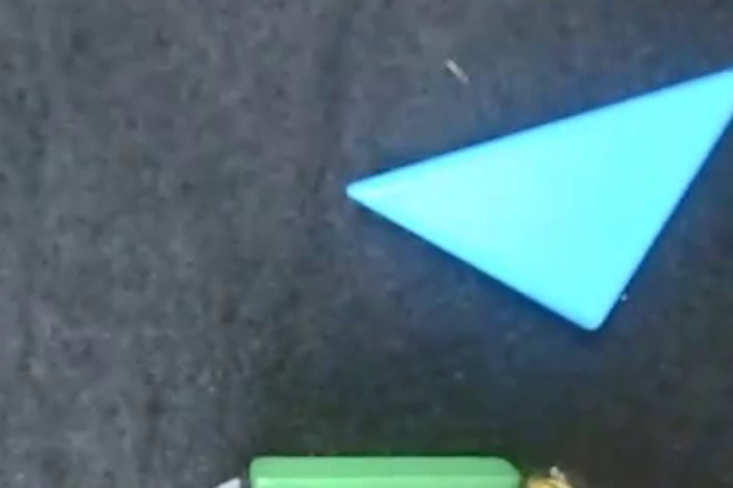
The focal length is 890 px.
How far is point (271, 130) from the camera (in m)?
0.106
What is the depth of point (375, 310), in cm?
11.2
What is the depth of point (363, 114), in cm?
10.5
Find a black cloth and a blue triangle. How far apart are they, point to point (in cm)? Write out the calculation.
Black cloth: at (42, 263), depth ≈ 11.1 cm
Blue triangle: at (555, 208), depth ≈ 10.5 cm
Gap in the image plane ≈ 6.2 cm
Depth gap = 11.1 - 10.5 = 0.6 cm
Distance = √(gap in the image plane² + depth gap²) = √(6.2² + 0.6²) = 6.2 cm
